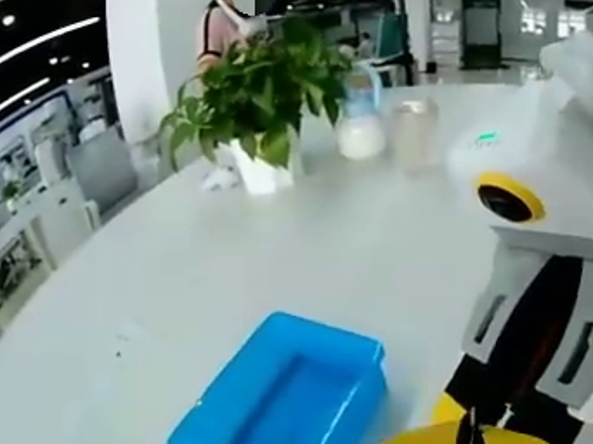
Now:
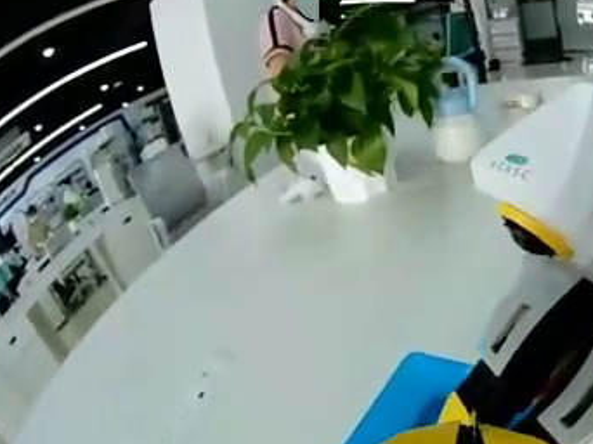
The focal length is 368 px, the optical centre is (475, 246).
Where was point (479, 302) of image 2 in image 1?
[347, 282]
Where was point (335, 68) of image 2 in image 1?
[254, 69]
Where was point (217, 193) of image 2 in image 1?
[147, 179]
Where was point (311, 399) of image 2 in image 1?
[204, 358]
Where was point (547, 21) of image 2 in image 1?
[489, 28]
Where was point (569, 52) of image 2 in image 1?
[507, 60]
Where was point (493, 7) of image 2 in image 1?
[437, 10]
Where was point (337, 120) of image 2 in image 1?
[249, 118]
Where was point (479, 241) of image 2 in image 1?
[359, 232]
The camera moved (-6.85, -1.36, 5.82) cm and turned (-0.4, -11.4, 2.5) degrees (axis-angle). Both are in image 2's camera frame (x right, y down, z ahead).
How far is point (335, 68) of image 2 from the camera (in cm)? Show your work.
Match in image 1: (254, 69)
Lens distortion: too large to triangulate
Depth by eye ~ 48.2 cm
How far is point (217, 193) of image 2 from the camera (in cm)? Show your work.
Match in image 1: (147, 179)
Lens distortion: too large to triangulate
Depth by eye ~ 187.2 cm
